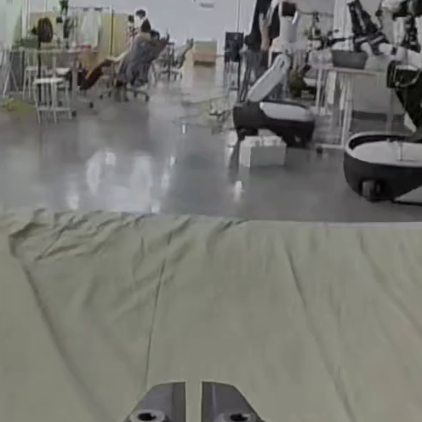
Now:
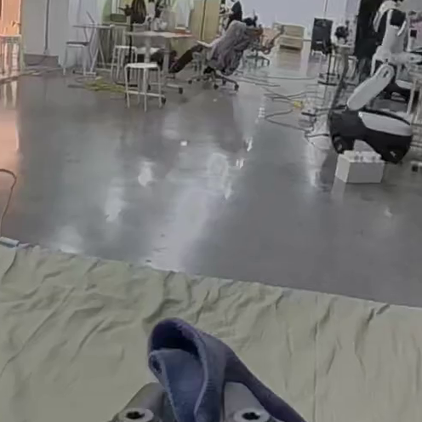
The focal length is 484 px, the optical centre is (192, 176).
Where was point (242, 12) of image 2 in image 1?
[150, 28]
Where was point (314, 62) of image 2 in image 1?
[228, 74]
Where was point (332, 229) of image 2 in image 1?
[235, 207]
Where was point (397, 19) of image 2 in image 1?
[289, 11]
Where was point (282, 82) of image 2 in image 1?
[195, 92]
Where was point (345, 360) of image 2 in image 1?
[198, 256]
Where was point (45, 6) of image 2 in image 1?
out of view
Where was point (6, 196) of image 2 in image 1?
out of view
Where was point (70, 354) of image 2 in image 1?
out of view
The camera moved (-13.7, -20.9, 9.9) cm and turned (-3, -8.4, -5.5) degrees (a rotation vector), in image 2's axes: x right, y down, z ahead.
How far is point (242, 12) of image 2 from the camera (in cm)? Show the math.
Same point in image 1: (150, 28)
Lens distortion: too large to triangulate
Depth ≈ 687.2 cm
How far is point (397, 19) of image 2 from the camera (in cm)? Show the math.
Same point in image 1: (289, 11)
Lens distortion: too large to triangulate
Depth ≈ 354.6 cm
